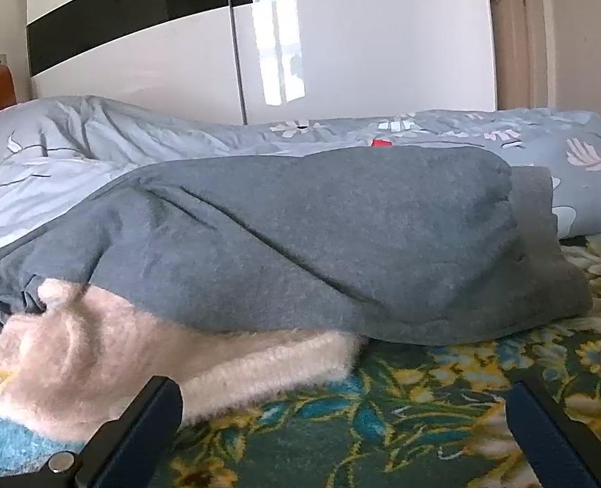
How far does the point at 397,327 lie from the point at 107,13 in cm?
177.6

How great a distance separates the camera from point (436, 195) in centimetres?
30.1

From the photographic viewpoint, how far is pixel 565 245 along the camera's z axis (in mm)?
330

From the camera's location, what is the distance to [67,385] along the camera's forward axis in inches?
9.30

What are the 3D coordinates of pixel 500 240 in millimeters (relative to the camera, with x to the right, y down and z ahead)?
(157, -4, 274)

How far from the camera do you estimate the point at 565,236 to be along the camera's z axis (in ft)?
1.080

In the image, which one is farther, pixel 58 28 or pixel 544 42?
pixel 544 42

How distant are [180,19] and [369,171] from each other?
1.439 m

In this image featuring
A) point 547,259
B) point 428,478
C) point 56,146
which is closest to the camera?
point 428,478

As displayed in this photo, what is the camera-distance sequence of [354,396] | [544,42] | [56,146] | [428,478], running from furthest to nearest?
[544,42] > [56,146] > [354,396] > [428,478]

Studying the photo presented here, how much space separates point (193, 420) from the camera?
0.684ft

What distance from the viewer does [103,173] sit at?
0.700 m

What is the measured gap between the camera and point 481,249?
0.906 ft

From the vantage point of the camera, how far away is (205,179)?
15.40 inches

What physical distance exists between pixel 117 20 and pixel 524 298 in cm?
178.2

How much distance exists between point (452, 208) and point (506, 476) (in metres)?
0.211

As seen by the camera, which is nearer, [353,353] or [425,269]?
[353,353]

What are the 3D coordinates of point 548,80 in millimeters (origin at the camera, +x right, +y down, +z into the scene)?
(1964, -1387, 2436)

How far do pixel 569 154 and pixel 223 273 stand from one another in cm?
44.5

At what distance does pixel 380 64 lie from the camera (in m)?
1.381

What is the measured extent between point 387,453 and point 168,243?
26.3 centimetres

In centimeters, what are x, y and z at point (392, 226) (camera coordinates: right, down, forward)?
(7.4, -1.5, 30.3)

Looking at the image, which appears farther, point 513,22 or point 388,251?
point 513,22
